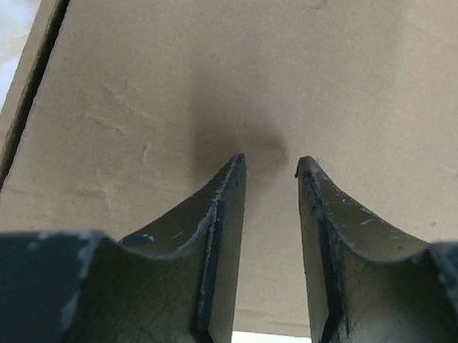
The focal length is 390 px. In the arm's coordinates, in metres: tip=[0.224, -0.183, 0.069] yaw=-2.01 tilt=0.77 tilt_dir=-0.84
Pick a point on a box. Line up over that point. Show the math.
Box: pixel (274, 19)
Spot straight below the gripper: (262, 157)
Gap right in the image ≈ 0.005 m
Gap up in the image ≈ 0.054 m
Image right, in the arm's axes = (cos(yaw), sin(yaw)) = (cos(-2.01), sin(-2.01)) = (-0.425, -0.905)
Image up, in the arm's axes = (-sin(yaw), cos(yaw)) = (0.905, -0.425)
Move = gap right × image right + gap up × image up = 0.005 × (-0.425, -0.905) + 0.054 × (0.905, -0.425) = (0.047, -0.027) m
Target = tip + move = (0.224, -0.183) + (0.047, -0.027) = (0.271, -0.210) m
Distance to move = √(0.047² + (-0.027)²) = 0.054 m
Lined up to begin with (within 0.02 m)? 0.054 ≥ 0.02, so no
